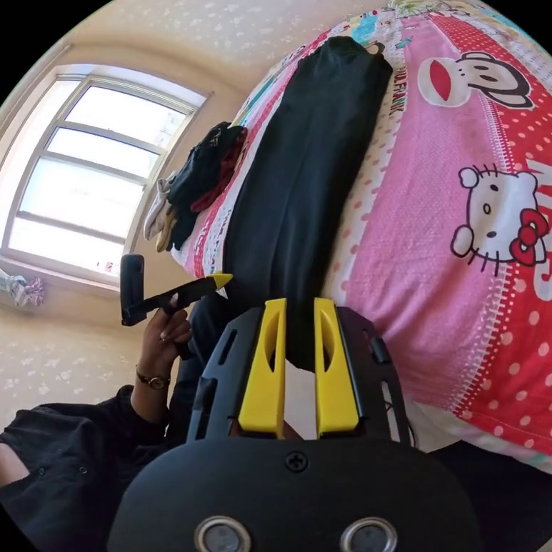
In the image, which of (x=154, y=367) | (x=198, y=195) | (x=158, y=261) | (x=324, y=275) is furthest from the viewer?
(x=158, y=261)

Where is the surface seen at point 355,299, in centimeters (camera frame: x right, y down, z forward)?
(6.1, 1.7, 14.7)

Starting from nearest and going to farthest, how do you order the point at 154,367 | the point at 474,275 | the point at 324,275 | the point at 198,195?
the point at 474,275
the point at 324,275
the point at 154,367
the point at 198,195

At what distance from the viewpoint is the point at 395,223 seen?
0.443 feet

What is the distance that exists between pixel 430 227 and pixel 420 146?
93 mm

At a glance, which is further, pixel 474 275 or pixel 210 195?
pixel 210 195

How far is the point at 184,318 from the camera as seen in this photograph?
31.9cm

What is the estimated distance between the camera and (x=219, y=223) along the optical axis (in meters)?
0.471

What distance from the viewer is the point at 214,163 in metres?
0.592

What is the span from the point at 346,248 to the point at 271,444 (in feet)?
0.517

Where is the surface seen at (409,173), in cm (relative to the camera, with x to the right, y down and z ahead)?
(10.9, -9.3, 13.7)

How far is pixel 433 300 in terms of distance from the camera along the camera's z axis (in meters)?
0.099

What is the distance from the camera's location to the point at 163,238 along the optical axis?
78.9cm

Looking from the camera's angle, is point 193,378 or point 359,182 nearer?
point 359,182

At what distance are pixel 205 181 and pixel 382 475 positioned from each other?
735 millimetres

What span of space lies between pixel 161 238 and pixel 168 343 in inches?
25.17

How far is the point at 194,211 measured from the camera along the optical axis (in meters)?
0.712

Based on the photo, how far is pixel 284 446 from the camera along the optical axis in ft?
0.136

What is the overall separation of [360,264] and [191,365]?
408 millimetres

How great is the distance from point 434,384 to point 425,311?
0.049m

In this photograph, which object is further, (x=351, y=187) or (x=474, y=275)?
(x=351, y=187)

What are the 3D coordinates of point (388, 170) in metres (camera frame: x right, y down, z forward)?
(0.100, -0.103, 0.157)

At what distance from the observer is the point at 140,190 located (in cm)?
142.1
